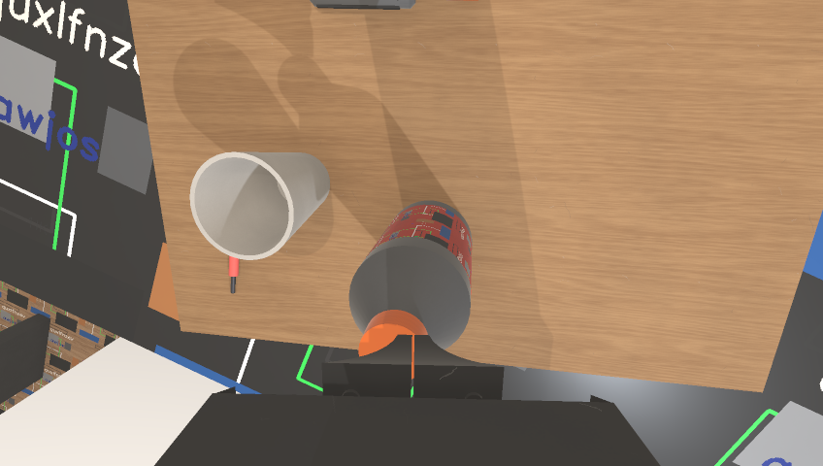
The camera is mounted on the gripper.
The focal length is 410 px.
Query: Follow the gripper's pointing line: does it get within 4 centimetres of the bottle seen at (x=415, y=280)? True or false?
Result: True.
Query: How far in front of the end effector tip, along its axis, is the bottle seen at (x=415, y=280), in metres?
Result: Roughly 0.044 metres.
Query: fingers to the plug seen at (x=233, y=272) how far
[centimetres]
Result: 25.0 centimetres, roughly.
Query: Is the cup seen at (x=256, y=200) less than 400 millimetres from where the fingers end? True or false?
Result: True.
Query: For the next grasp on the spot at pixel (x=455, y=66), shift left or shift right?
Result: I'm going with right.
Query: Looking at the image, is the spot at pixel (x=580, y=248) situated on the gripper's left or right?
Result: Pretty sure it's right.
